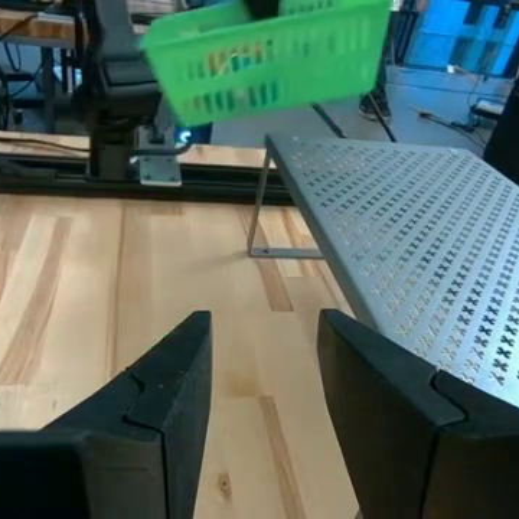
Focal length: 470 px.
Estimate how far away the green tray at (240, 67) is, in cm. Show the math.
Actual span: about 13.7 cm
Opposite edges: (155, 74), (383, 32)
Span in the image = sqrt((383 - 155)^2 + (74 - 32)^2) = 232 px
Distance = focal length * actual span / span in the image = 470 * 13.7 / 232 = 27.8 cm
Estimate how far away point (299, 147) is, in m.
0.42
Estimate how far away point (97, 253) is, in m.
0.48
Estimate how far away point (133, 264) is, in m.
0.47
